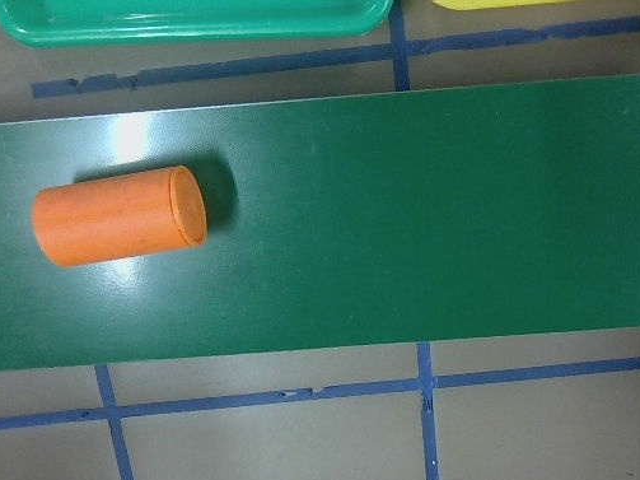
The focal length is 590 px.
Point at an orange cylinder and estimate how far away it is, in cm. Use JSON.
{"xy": [143, 213], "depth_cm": 32.3}
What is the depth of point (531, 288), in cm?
36.0
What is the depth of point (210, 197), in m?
0.35
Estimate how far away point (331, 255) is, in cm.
35.6
